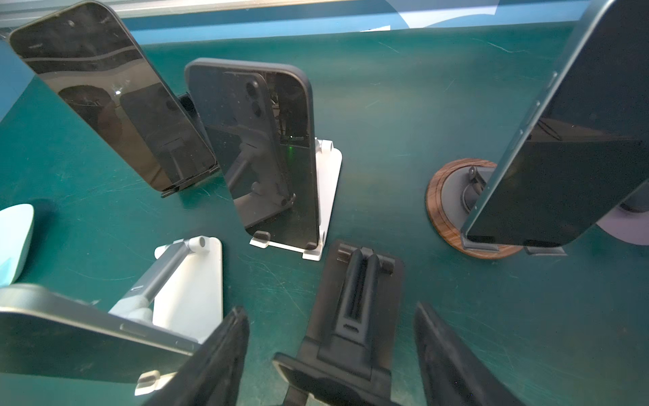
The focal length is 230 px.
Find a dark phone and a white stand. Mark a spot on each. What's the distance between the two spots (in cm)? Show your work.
Dark phone: at (77, 47), depth ≈ 16.8 cm
White stand: at (328, 155), depth ≈ 24.6 cm
Gap across the image ≈ 19.8 cm
Depth gap = 24.6 - 16.8 = 7.8 cm
Total distance = √(gap across the image² + depth gap²) = √(19.8² + 7.8²) = 21.3 cm
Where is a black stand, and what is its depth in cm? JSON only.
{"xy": [339, 369], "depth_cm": 11.0}
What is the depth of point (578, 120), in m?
0.102
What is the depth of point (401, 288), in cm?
20.1
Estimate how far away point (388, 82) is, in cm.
29.7
